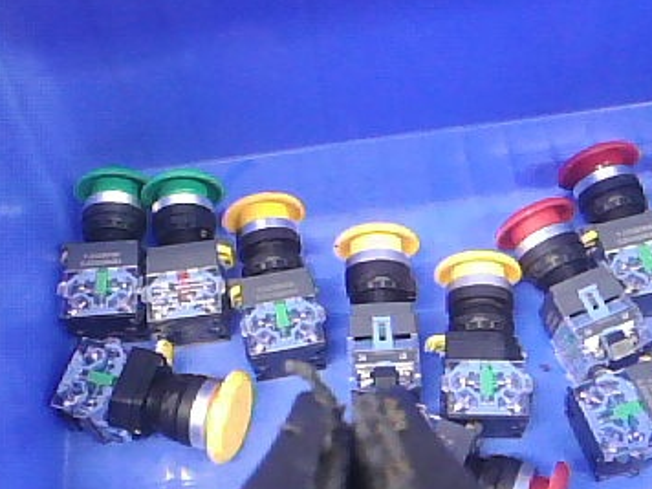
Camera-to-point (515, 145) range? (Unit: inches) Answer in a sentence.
The camera sees point (515, 145) at a depth of 17.8 inches.
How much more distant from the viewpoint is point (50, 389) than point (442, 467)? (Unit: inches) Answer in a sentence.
The front-to-back separation from point (442, 467) back to point (50, 389) is 11.3 inches.
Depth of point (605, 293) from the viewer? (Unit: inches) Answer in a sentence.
The camera sees point (605, 293) at a depth of 14.6 inches.
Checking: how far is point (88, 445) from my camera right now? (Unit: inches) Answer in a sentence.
The distance between the lens and point (88, 445) is 15.2 inches.
